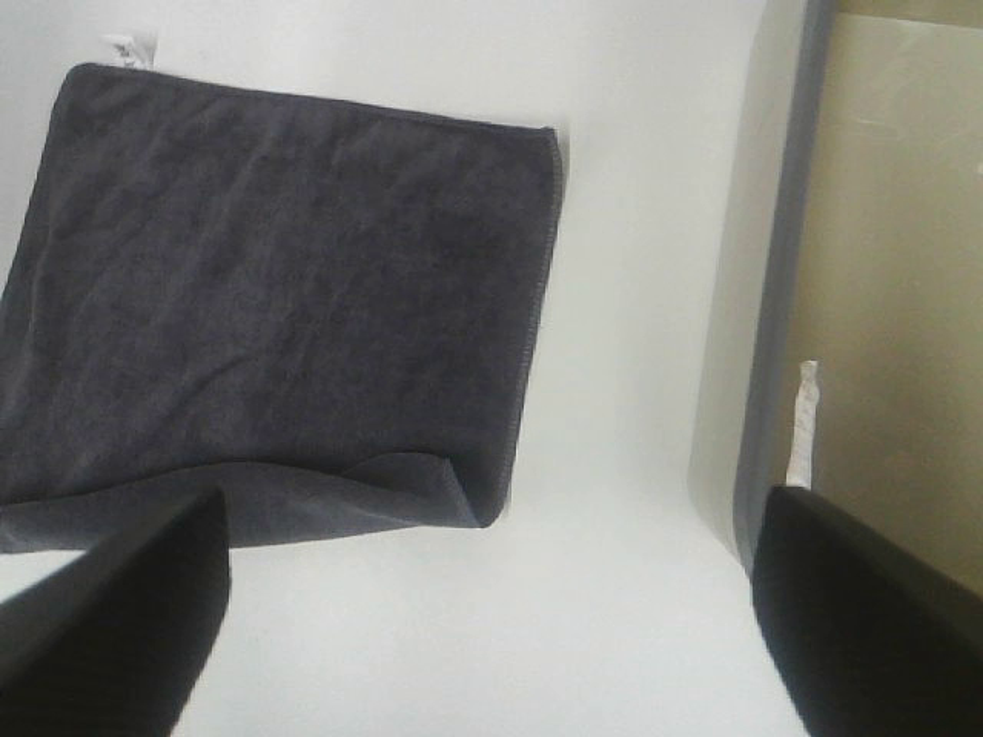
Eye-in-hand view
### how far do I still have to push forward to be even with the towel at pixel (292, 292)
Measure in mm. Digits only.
357

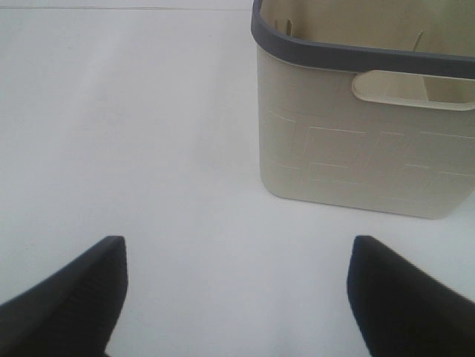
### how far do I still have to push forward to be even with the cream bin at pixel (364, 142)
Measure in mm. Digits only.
200

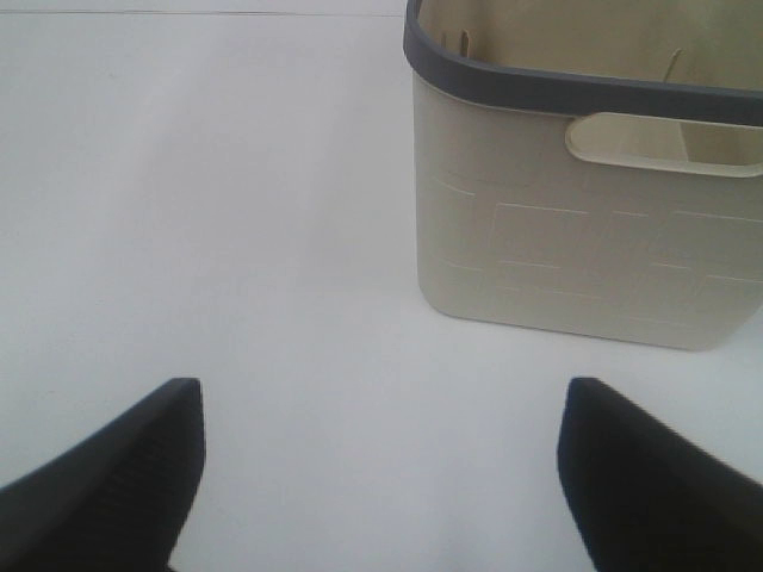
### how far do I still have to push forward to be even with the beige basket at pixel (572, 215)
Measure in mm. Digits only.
197

